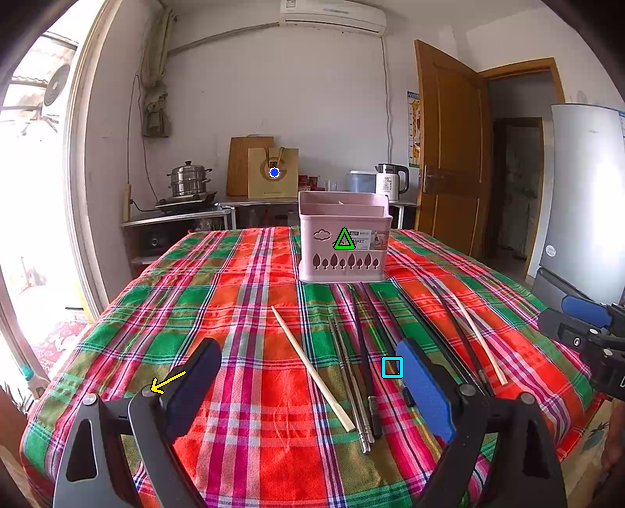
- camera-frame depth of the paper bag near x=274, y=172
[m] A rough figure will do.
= 1.4
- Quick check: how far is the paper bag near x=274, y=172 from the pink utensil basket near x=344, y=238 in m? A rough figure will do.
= 1.2
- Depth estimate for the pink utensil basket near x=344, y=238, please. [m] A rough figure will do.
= 0.4
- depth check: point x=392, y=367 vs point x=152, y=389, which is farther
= point x=392, y=367
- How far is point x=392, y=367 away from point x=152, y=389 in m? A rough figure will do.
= 0.2
